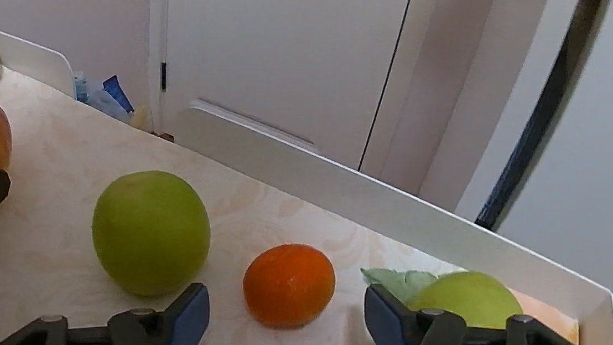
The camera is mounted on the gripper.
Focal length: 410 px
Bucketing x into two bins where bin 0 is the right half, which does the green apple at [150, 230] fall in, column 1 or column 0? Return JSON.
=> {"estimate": "column 1"}
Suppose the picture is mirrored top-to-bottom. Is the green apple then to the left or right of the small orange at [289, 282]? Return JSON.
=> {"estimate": "left"}
